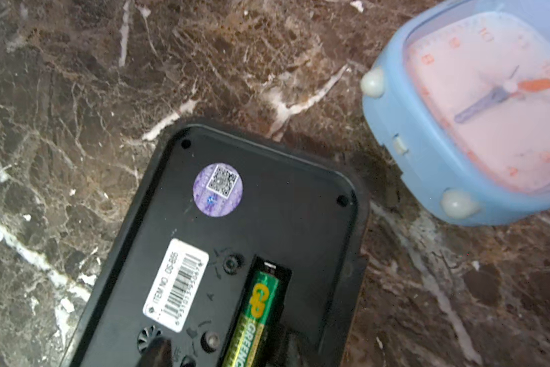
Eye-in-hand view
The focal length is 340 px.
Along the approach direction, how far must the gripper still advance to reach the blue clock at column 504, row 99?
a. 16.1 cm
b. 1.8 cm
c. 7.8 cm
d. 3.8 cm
c
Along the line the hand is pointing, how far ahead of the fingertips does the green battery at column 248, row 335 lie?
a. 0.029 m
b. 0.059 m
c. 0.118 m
a
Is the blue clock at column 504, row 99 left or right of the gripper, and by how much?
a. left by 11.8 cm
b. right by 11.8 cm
b
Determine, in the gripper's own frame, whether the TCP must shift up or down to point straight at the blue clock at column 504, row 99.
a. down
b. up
b
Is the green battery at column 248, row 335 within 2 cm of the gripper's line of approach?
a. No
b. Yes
a
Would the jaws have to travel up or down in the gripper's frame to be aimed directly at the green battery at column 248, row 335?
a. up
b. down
b
